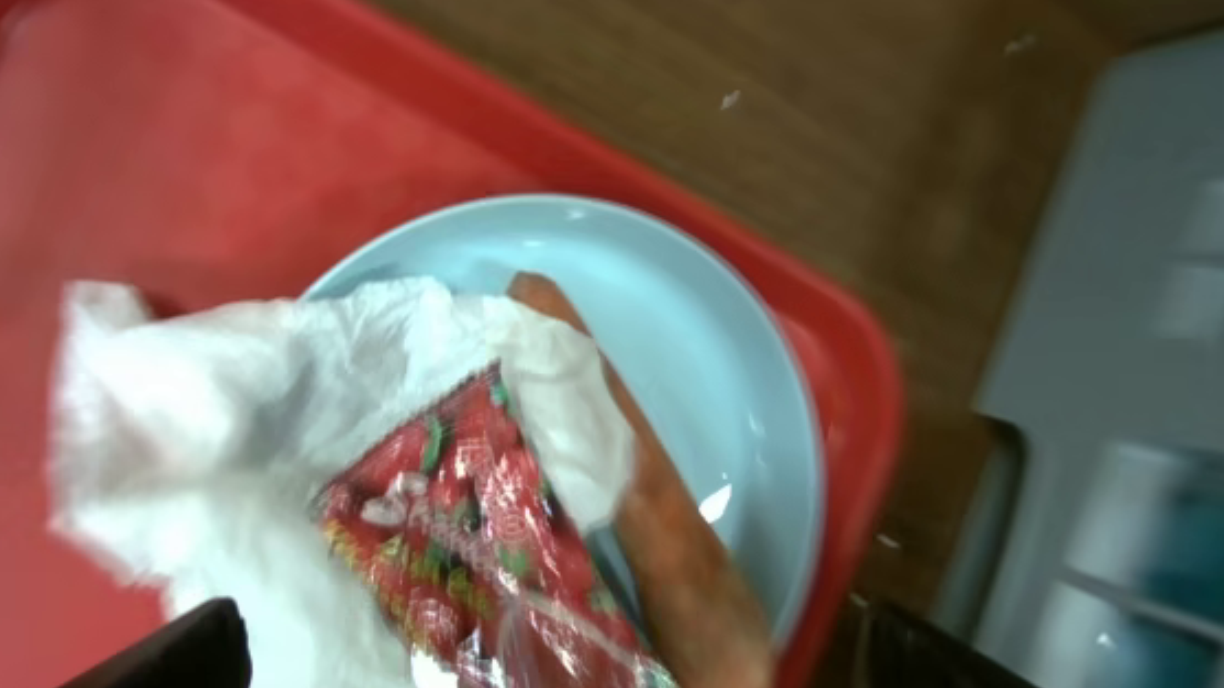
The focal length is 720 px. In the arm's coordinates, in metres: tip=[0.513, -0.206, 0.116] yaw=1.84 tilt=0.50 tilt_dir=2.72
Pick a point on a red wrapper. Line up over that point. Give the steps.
Red wrapper: pixel (447, 526)
Where the gripper would land: (439, 496)
Error right in the picture ≈ 0.002 m
Error up in the picture ≈ -0.008 m
Picture right, in the arm's axes = (cos(yaw), sin(yaw)) = (cos(1.84), sin(1.84)) = (-0.266, 0.964)
Picture up, in the arm's axes = (-sin(yaw), cos(yaw)) = (-0.964, -0.266)
Move = error right × picture right + error up × picture up = 0.002 × (-0.266, 0.964) + (-0.008) × (-0.964, -0.266) = (0.007, 0.004) m
Target = tip + move = (0.513, -0.206) + (0.007, 0.004) = (0.520, -0.202) m
Length of the move = √(0.007² + 0.004²) = 0.008 m
Lined up before moving (within 0.02 m)? 0.008 < 0.02, so yes
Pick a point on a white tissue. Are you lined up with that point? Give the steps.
White tissue: pixel (220, 405)
Where the gripper would land: (439, 496)
Error right in the picture ≈ -0.047 m
Error up in the picture ≈ 0.023 m
Picture right, in the arm's axes = (cos(yaw), sin(yaw)) = (cos(1.84), sin(1.84)) = (-0.266, 0.964)
Picture up, in the arm's axes = (-sin(yaw), cos(yaw)) = (-0.964, -0.266)
Move = error right × picture right + error up × picture up = -0.047 × (-0.266, 0.964) + 0.023 × (-0.964, -0.266) = (-0.010, -0.051) m
Target = tip + move = (0.513, -0.206) + (-0.010, -0.051) = (0.503, -0.257) m
Length of the move = √((-0.010)² + (-0.051)²) = 0.052 m
Lined up (within 0.02 m)? 0.052 ≥ 0.02, so no
